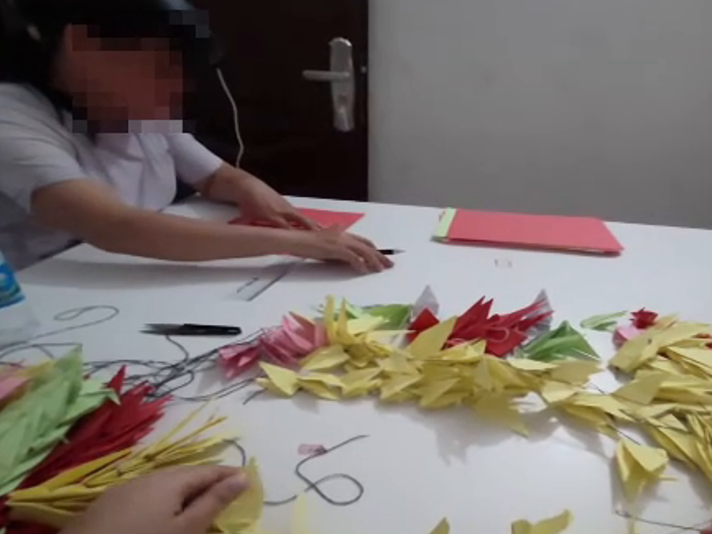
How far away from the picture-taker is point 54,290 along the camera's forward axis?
0.775m

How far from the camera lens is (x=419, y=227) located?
3.341 ft

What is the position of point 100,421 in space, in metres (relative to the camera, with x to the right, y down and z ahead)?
(-0.190, 0.159, 0.419)

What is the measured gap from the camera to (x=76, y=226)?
33.23 inches

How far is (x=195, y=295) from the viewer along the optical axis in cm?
73.3

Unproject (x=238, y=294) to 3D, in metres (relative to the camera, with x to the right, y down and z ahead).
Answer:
(-0.147, 0.053, 0.729)

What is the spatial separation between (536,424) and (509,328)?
0.159 metres

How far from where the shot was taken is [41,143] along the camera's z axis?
834 millimetres

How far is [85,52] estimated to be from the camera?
0.888 metres

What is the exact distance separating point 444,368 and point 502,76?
1.964 metres

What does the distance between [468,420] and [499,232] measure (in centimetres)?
63.6

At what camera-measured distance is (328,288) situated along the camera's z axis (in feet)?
2.493

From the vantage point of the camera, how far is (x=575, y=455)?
1.248ft

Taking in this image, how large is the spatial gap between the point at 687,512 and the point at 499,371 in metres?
0.199

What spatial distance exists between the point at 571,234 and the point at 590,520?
2.511ft

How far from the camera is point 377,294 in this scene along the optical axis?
2.385 feet

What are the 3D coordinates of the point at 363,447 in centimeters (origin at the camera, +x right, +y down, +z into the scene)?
(0.7, 19.6, 40.8)
